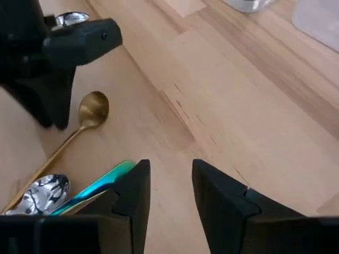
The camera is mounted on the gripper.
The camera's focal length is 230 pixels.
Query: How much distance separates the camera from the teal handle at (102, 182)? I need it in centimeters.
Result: Estimated at 20.2 cm.
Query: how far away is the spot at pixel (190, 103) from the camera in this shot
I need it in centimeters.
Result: 25.1 cm.
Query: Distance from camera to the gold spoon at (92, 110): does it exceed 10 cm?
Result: Yes
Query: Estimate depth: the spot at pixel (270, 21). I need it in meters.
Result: Depth: 0.309 m.
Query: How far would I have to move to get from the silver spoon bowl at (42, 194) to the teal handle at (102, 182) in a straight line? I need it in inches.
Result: Roughly 2.1 in.
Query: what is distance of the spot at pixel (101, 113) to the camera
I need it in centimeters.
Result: It's 23.9 cm away.
